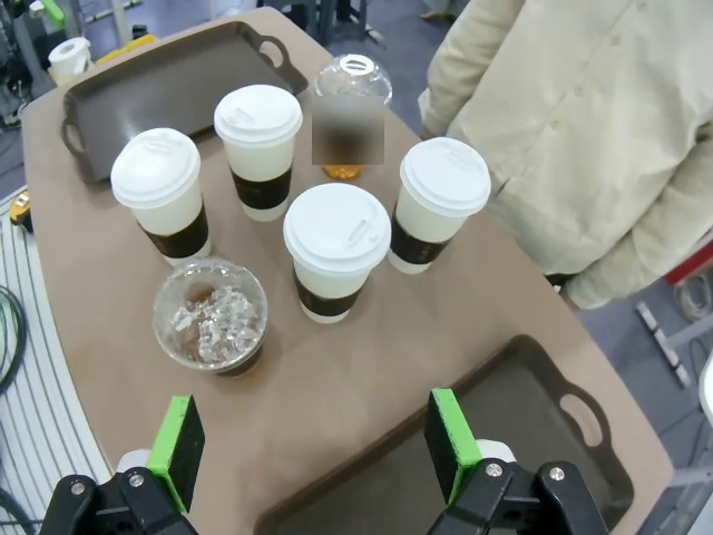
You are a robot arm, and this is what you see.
Is it more than 20 in from the camera to the near-edge iced cup? (Y/N) N
depth of pixel [420, 401]
I need it in inches. 17.0 in
